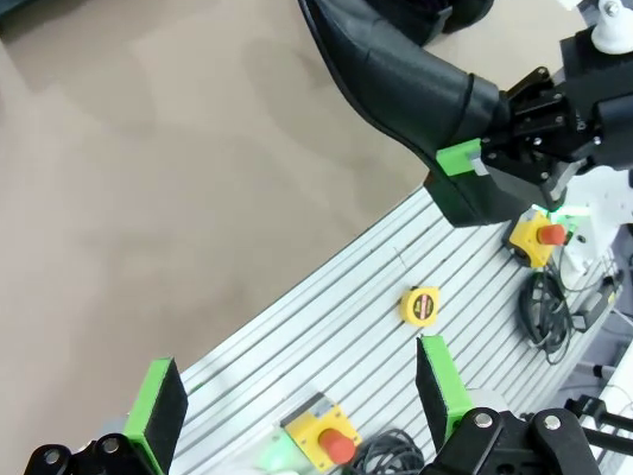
Could you work out the distance between the table at (147,181) and the spot at pixel (523,297)? Reply in plain English. The spot at pixel (523,297) lies at a distance from the table at (147,181) of about 66.0 centimetres.
Could you work out the distance between the shoe at (386,63) and the spot at pixel (514,6)? Reply in plain English. The spot at pixel (514,6) lies at a distance from the shoe at (386,63) of about 48.9 centimetres.
Could you work out the distance between the spot at pixel (230,185) and the spot at pixel (94,209)? Reply in plain English. The spot at pixel (94,209) lies at a distance from the spot at pixel (230,185) of about 13.1 centimetres.
Could you work out the distance between the spot at pixel (469,102) and the spot at pixel (542,419)? Reply in plain English. The spot at pixel (542,419) lies at a distance from the spot at pixel (469,102) of about 24.4 centimetres.
Which object lies further away from the lens, the shoe at (386,63) or the spot at pixel (523,297)? Reply in plain English. Of the shoe at (386,63) and the spot at pixel (523,297), the one sitting further away is the spot at pixel (523,297).
From this vantage point, how far off is the table at (147,181)? Reply in plain English. From the lens, the table at (147,181) is about 37.2 centimetres away.
